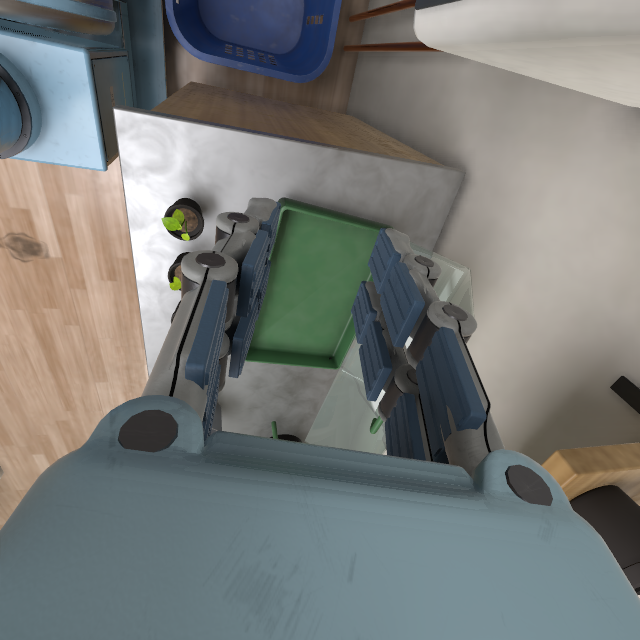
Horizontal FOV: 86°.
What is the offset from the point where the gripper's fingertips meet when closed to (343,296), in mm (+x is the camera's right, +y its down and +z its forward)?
(52, -36, 609)

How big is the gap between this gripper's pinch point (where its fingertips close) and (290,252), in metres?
0.53

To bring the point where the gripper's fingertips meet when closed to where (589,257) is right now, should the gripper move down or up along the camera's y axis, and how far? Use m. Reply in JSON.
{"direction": "up", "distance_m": 0.062}

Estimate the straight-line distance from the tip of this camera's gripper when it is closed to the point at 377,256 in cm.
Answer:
2.8

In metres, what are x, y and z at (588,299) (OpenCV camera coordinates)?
(0.333, -0.025, 0.423)

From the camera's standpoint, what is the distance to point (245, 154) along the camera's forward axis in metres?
0.55

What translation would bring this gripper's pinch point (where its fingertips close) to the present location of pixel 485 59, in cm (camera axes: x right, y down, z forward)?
(14.3, -20.8, 14.6)

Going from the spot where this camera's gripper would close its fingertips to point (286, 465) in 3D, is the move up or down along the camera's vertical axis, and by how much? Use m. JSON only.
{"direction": "down", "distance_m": 0.038}

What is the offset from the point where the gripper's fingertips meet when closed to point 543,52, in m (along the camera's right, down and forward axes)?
(0.138, -0.149, 0.063)

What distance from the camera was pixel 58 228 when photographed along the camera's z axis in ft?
4.54

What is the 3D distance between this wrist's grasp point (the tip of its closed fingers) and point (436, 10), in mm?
259

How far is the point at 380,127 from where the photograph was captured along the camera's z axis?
102.6 centimetres

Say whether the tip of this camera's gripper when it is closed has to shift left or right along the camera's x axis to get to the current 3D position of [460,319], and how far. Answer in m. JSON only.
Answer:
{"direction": "right", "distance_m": 0.041}

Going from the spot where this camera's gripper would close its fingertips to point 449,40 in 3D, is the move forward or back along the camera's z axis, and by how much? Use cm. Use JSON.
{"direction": "forward", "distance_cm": 11.2}

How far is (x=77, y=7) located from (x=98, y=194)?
2.741 feet

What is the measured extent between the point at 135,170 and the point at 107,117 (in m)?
0.37

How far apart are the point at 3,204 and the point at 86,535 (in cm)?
178.3

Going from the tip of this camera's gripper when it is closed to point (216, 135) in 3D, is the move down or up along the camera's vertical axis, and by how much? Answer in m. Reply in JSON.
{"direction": "up", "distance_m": 0.269}

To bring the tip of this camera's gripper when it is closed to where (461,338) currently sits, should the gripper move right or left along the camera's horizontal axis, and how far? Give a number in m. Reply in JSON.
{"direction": "right", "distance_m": 0.039}

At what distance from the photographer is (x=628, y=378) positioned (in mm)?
379
